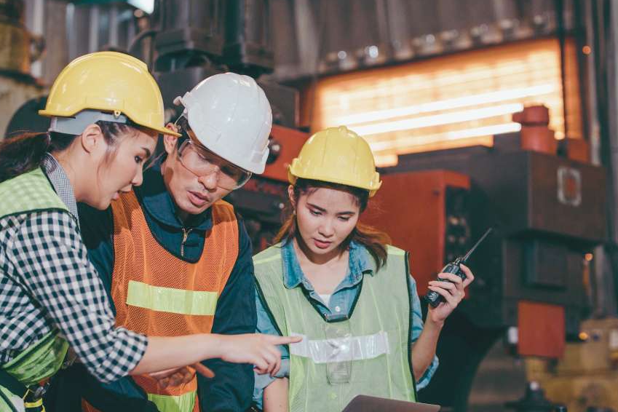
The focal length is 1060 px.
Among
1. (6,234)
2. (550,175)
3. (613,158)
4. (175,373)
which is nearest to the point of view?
(6,234)

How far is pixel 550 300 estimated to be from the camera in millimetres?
4586

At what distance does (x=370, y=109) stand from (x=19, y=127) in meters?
3.32

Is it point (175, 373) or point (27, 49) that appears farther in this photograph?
point (27, 49)

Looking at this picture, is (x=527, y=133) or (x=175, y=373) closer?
(x=175, y=373)

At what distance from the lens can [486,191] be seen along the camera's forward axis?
14.8 ft

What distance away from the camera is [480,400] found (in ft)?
19.3

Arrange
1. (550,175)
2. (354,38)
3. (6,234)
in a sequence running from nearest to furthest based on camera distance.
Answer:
(6,234) < (550,175) < (354,38)

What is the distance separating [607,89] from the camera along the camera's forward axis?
596 cm

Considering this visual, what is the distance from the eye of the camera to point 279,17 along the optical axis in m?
7.49

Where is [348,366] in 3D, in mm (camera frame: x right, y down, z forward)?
(98, 401, 2649)

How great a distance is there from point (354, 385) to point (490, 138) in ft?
12.3

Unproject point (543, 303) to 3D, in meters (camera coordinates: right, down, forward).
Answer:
(1.02, 0.42, 4.58)

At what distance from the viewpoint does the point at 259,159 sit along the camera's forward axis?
2.58 metres

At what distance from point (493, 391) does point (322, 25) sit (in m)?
2.24

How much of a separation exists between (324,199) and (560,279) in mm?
2191

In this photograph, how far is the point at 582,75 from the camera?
20.0 ft

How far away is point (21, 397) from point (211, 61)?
7.10 feet

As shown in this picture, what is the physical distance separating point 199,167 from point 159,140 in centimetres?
114

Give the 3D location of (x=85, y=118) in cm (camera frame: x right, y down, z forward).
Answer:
(-43, -17, 206)

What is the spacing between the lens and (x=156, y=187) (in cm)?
254

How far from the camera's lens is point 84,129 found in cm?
204

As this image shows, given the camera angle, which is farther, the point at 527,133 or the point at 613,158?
the point at 613,158
